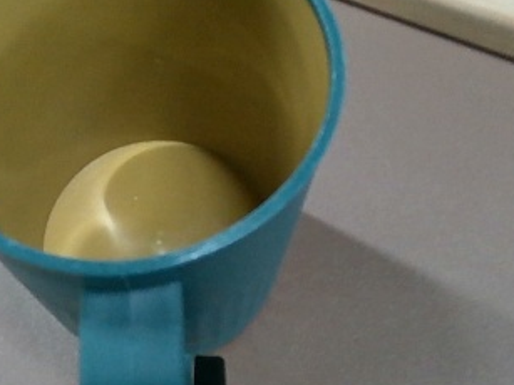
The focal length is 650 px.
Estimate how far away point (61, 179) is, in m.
0.191
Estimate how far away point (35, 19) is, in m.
0.146
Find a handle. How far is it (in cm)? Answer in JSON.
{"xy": [133, 352], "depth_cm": 10.3}
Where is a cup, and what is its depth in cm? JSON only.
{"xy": [121, 84], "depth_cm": 17.4}
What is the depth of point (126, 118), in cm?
18.7
